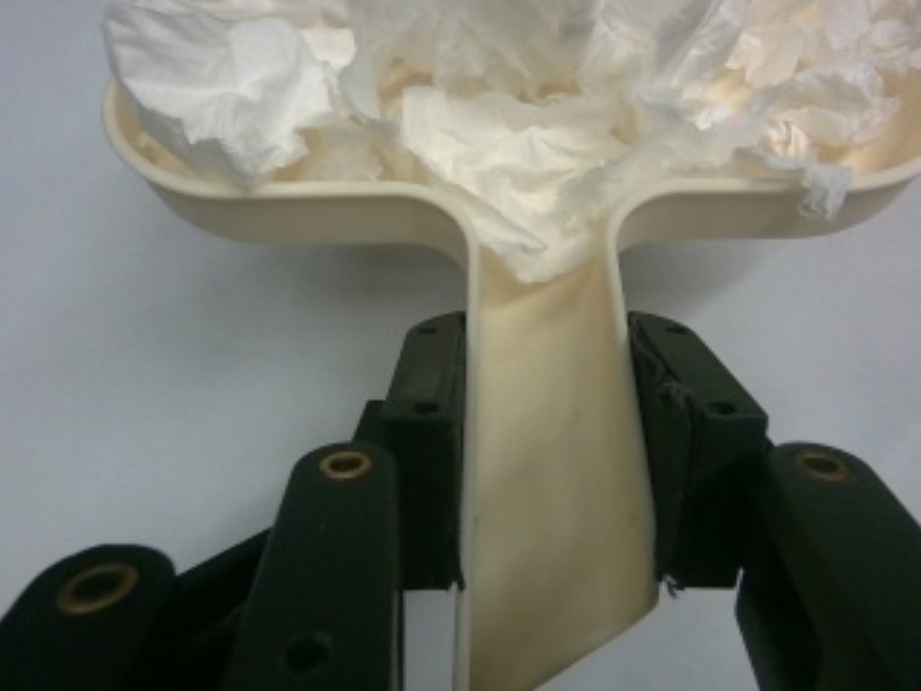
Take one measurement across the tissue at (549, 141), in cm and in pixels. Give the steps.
Actual span ~ 13.0 cm
Opposite edges: (153, 141), (870, 141)
Apparent span = 870 - 153 = 717 px
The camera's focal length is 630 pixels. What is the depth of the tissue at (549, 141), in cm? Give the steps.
Depth = focal length * actual span / apparent span = 630 * 13.0 / 717 = 11.4 cm
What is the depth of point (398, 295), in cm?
20.4
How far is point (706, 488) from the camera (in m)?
0.072
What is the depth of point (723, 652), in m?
0.151
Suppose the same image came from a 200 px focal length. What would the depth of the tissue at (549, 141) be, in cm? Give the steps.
Depth = focal length * actual span / apparent span = 200 * 13.0 / 717 = 3.6 cm
